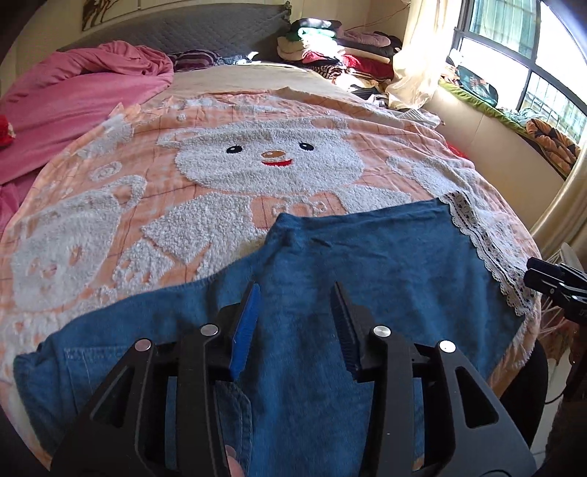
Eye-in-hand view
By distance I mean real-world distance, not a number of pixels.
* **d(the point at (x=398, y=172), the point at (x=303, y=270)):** 26.7 cm
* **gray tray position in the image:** no gray tray in view
